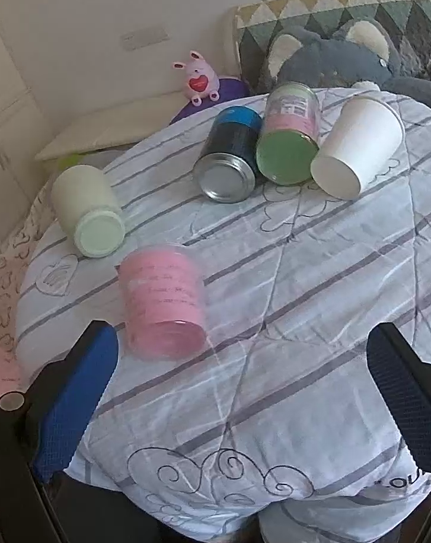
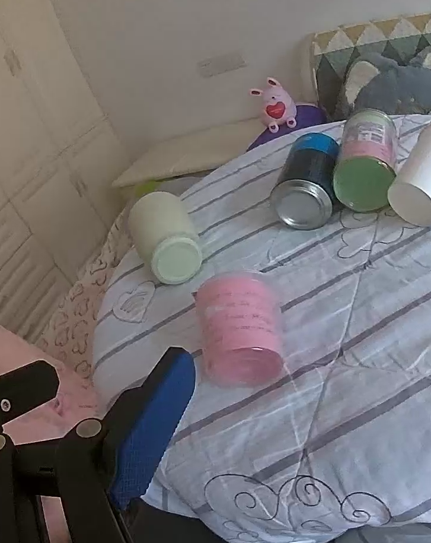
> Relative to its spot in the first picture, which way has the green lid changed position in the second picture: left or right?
Right
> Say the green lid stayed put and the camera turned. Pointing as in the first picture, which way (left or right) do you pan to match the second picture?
Left
